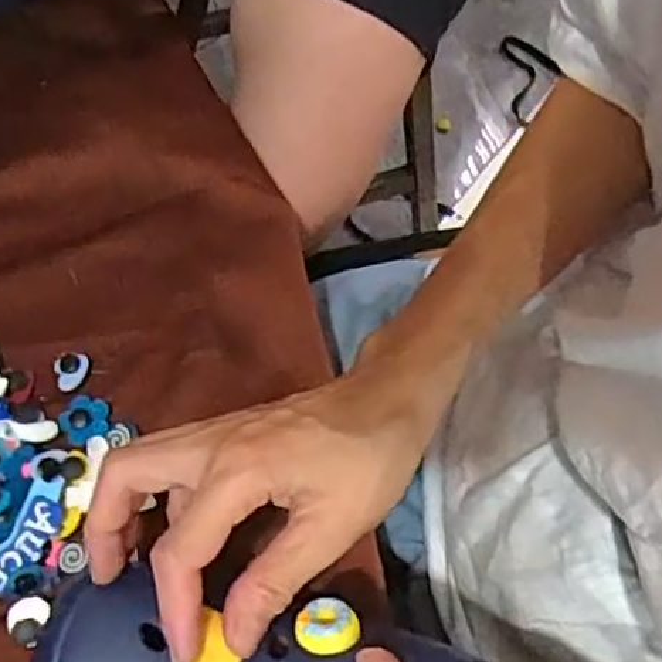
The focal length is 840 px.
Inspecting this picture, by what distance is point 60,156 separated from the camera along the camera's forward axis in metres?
0.489

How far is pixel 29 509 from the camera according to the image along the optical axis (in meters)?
0.399

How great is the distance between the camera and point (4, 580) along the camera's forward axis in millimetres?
388

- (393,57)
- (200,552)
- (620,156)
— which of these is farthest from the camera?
(393,57)

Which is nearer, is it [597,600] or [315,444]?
[315,444]

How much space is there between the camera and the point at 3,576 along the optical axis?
0.389 m

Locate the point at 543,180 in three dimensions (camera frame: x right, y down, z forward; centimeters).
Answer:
(9.4, -6.8, 38.6)

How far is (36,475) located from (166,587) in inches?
5.03

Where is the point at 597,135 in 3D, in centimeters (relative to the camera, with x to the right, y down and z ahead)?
(12.3, -9.2, 40.3)

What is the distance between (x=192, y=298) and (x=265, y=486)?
0.174 meters

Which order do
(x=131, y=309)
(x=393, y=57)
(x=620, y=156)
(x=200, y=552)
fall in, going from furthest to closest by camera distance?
(x=393, y=57) > (x=131, y=309) > (x=620, y=156) > (x=200, y=552)

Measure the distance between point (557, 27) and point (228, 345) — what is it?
0.235m

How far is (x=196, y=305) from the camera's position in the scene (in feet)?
1.513

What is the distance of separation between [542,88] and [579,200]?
3.592ft

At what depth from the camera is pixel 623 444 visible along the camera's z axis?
327 millimetres

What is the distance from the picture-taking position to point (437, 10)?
2.340 feet

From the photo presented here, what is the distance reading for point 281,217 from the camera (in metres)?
0.505

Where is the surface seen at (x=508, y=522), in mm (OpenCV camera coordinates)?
(86, 94, 439)

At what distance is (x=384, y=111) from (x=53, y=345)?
0.356 metres

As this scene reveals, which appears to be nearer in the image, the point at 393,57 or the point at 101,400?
the point at 101,400

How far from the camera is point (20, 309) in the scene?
45.8cm

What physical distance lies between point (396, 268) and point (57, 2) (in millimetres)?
302
